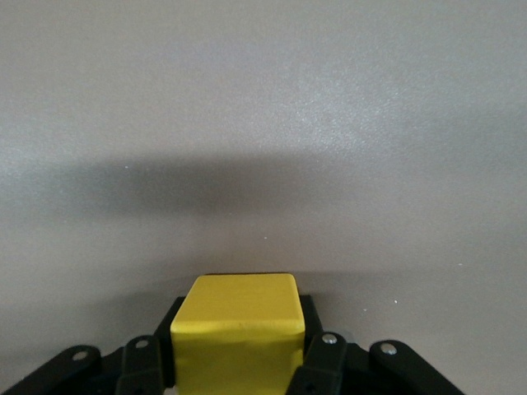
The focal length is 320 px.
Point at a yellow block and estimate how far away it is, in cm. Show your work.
Pixel: (236, 328)
Edges: (171, 334), (304, 334)
Size in pixels = 304 − 171 = 133 px
Real size ≈ 4.8 cm
Depth = focal length × real size ÷ size in pixels = 320 × 4.8 ÷ 133 = 11.5 cm
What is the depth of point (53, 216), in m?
0.15
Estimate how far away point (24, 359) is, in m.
0.16
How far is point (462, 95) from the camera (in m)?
0.14
